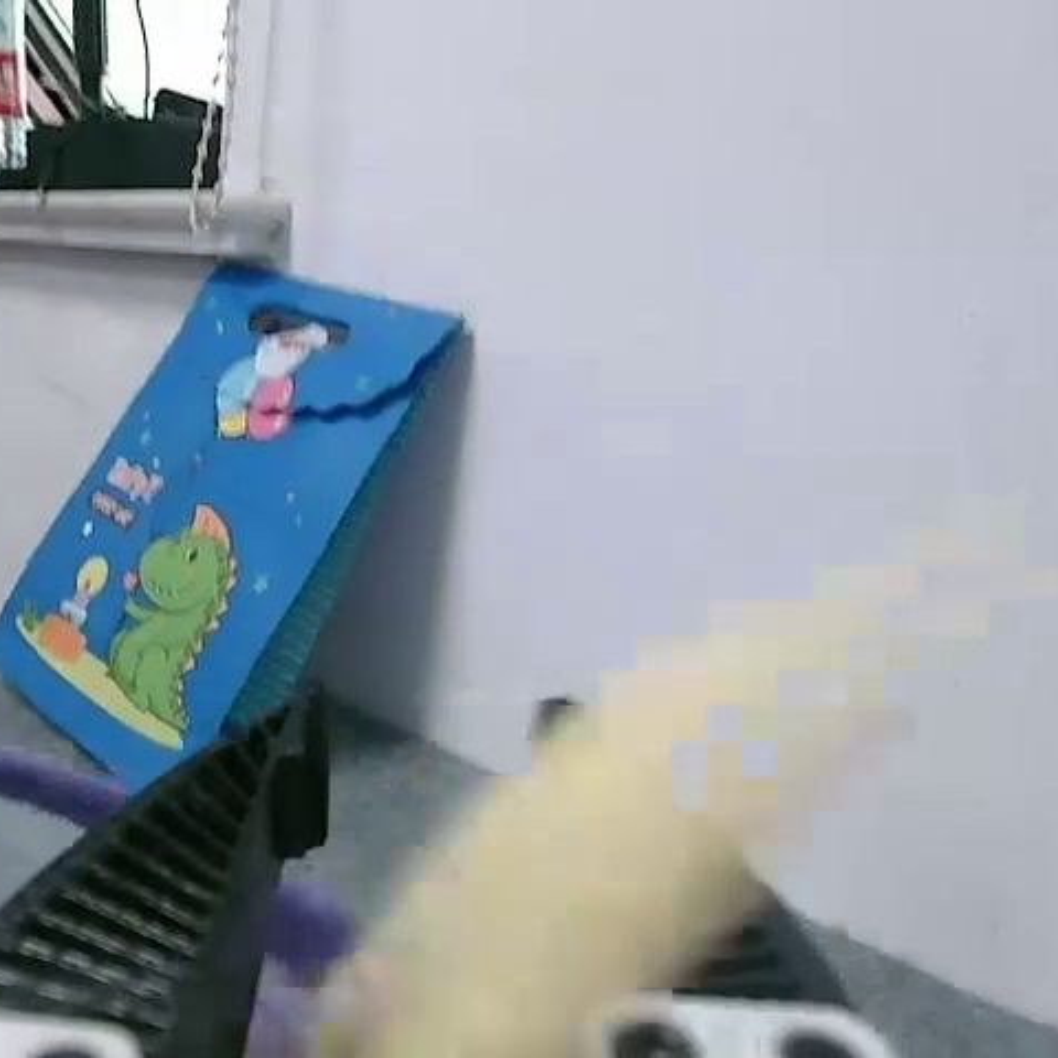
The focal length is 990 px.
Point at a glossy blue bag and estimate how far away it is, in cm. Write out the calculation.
Position in the image: (239, 552)
Endpoints: (80, 746), (370, 295)
Apparent span = sqrt((370 - 80)^2 + (746 - 295)^2) = 536 px
True span: about 26.5 cm
Distance = focal length * true span / apparent span = 990 * 26.5 / 536 = 48.9 cm
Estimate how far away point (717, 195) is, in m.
0.400
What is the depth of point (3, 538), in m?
0.828
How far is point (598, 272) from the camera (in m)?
0.438
